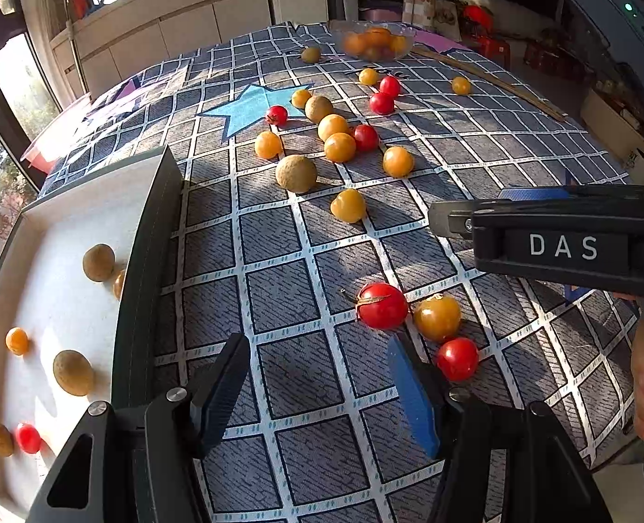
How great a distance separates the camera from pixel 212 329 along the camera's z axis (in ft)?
0.455

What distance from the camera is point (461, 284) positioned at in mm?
143

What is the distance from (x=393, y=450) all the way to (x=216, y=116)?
322 mm

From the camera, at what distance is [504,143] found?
216mm

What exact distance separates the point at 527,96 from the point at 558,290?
0.315m

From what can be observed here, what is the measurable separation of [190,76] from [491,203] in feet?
1.569

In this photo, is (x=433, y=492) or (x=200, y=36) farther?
(x=200, y=36)

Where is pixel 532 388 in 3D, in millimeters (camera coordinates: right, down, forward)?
(109, 65, 107)

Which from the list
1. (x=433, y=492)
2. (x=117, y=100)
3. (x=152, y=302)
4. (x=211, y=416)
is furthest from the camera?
(x=117, y=100)

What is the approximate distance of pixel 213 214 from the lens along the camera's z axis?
18.3cm

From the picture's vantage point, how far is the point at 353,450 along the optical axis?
0.105 meters

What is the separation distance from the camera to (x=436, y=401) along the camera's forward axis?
7.1cm

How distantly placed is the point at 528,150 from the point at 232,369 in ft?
0.986

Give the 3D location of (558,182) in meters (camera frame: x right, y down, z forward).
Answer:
(0.216, -0.073, 0.188)

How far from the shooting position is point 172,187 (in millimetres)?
181

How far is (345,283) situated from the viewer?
0.150 meters

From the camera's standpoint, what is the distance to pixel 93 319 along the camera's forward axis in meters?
0.139

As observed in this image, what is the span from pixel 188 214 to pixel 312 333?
4.85 inches

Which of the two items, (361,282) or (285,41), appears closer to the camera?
(361,282)

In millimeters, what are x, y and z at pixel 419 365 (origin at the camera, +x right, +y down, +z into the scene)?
(33, 35, 89)

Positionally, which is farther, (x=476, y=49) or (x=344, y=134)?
(x=476, y=49)

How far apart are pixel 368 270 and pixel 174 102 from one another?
33.7 centimetres

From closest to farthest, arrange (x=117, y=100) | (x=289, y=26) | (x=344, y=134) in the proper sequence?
(x=344, y=134)
(x=117, y=100)
(x=289, y=26)
